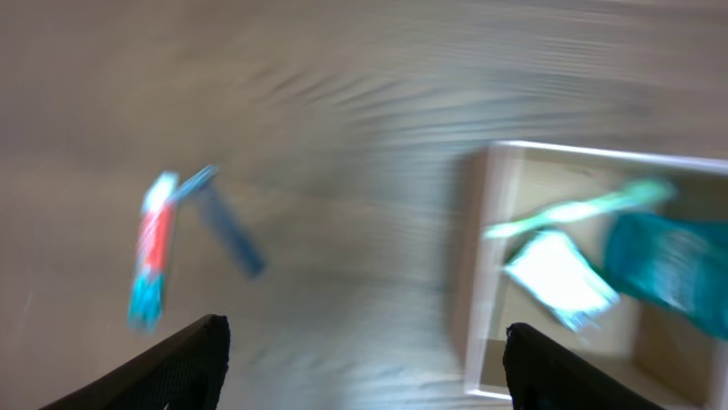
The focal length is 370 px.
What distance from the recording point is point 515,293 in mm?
364

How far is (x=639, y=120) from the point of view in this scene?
35.1 cm

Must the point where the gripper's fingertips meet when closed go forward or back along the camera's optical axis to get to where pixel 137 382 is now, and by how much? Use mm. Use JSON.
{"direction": "back", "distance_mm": 35}

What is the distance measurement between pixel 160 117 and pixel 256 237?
152 mm

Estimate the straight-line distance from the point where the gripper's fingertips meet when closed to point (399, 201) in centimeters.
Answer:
27.4

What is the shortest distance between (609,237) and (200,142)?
412mm

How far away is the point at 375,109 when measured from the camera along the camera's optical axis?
0.359m

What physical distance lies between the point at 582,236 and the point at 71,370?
1.779 ft

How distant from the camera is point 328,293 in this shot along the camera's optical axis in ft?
1.219

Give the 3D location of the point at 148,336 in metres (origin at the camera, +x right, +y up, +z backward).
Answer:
(-0.225, -0.135, -0.380)

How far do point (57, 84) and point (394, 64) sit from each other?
338 millimetres

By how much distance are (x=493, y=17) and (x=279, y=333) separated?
0.374m

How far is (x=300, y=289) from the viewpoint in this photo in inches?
14.65

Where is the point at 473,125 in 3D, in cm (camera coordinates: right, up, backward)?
(10.5, 7.7, -35.7)

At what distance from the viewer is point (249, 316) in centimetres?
37.5

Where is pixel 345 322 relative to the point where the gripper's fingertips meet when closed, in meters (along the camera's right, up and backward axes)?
(-0.019, -0.084, -0.278)

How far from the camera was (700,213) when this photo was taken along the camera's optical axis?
31.1 centimetres

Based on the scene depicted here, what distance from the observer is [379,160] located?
1.188 feet

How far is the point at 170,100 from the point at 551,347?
0.394 meters

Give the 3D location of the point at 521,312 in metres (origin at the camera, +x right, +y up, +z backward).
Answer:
(0.155, -0.106, -0.366)

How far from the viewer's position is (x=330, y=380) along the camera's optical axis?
0.377 m

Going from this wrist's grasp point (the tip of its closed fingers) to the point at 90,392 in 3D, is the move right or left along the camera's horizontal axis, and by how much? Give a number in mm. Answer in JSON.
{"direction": "left", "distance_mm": 42}
